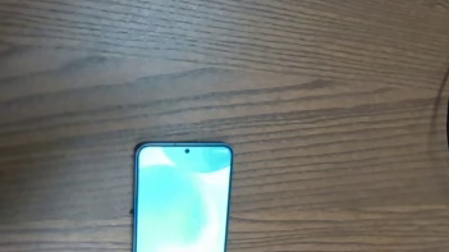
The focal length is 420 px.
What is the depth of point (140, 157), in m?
0.304
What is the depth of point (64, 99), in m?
0.282
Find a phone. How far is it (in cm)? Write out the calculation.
Pixel: (182, 175)
Edges: (134, 237), (226, 239)
Apparent size = sqrt((226 - 134)^2 + (239 - 237)^2) = 92 px
Actual size ≈ 7.4 cm
Depth = focal length * actual size / apparent size = 420 * 7.4 / 92 = 33.8 cm
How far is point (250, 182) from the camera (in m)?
0.355
